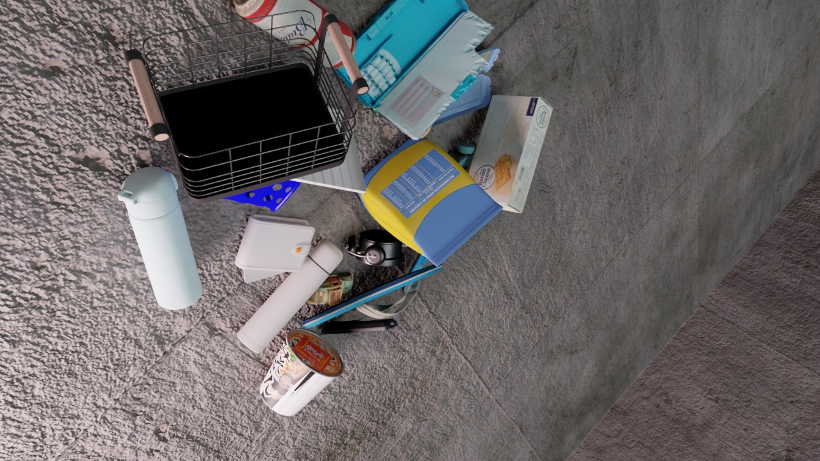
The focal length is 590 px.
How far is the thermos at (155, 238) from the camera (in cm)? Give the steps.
Opposite edges: (139, 168), (190, 305)
Physical span parallel to the image plane ≈ 20.1 cm
Span in pixels = √((190 - 139)² + (305 - 168)²) = 146 px
Depth = focal length × physical span / span in pixels = 590 × 20.1 / 146 = 81.2 cm
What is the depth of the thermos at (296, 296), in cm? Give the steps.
Opposite edges: (335, 245), (245, 346)
Physical span parallel to the image plane ≈ 23.4 cm
Span in pixels = √((335 - 245)² + (346 - 245)²) = 135 px
Depth = focal length × physical span / span in pixels = 590 × 23.4 / 135 = 102.3 cm
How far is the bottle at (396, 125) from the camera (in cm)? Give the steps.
Opposite edges: (372, 110), (431, 129)
Physical span parallel to the image plane ≈ 9.8 cm
Span in pixels = √((431 - 372)² + (129 - 110)²) = 62 px
Depth = focal length × physical span / span in pixels = 590 × 9.8 / 62 = 93.3 cm
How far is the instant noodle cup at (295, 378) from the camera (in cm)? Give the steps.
Opposite edges: (263, 401), (327, 342)
Physical span parallel to the image plane ≈ 16.2 cm
Span in pixels = √((327 - 263)² + (401 - 342)²) = 87 px
Depth = focal length × physical span / span in pixels = 590 × 16.2 / 87 = 109.9 cm
